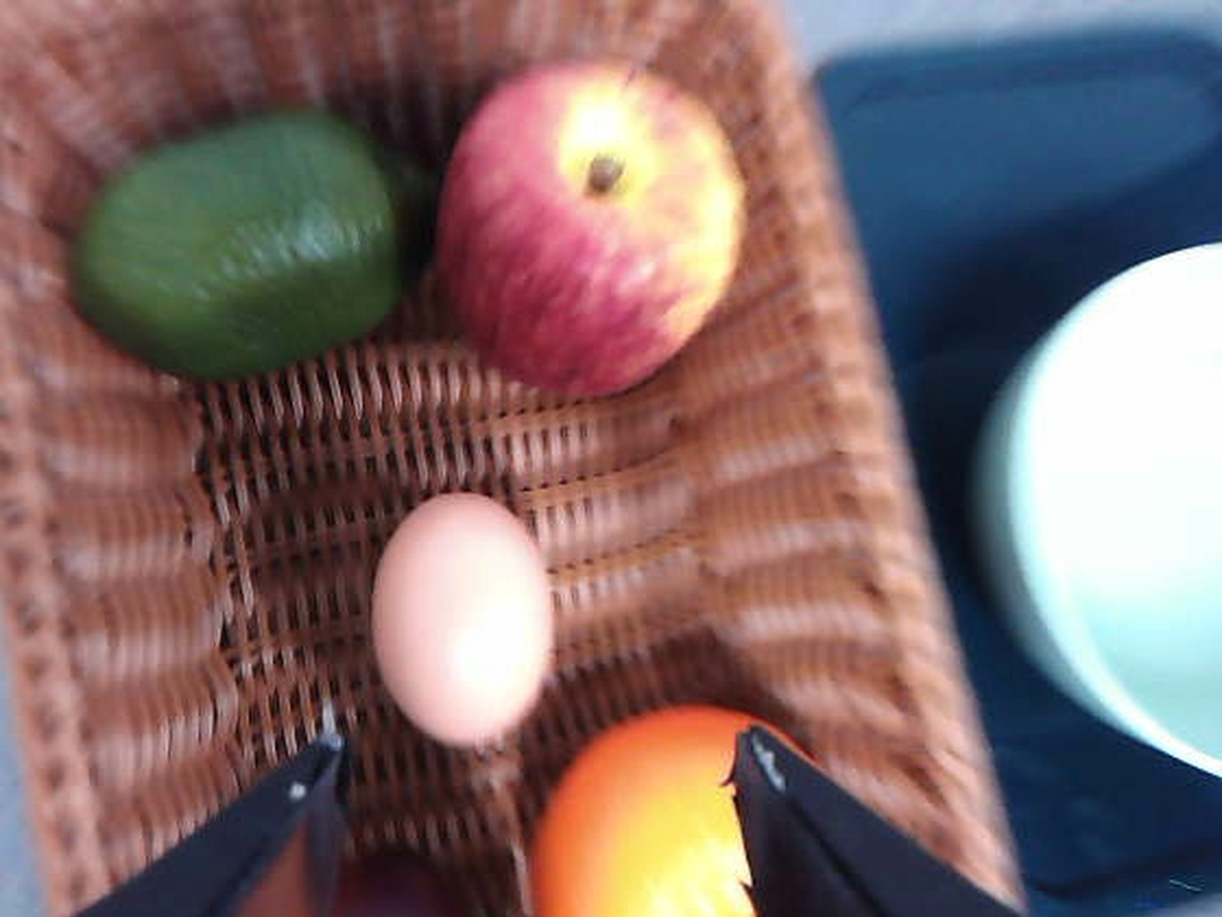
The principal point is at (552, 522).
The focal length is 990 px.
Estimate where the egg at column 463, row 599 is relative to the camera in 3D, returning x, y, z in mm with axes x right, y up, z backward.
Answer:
-20, -18, -227
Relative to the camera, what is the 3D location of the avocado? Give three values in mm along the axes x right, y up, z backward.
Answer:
-63, 62, -217
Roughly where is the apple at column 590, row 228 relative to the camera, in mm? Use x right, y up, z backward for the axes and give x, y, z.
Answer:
8, 62, -209
